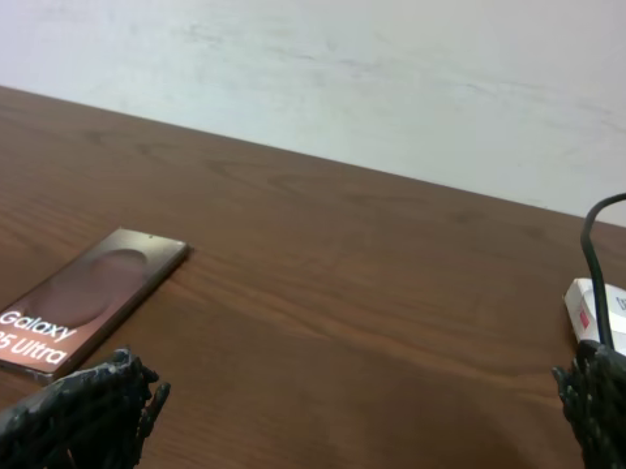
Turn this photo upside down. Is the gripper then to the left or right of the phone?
left
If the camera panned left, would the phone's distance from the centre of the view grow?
no
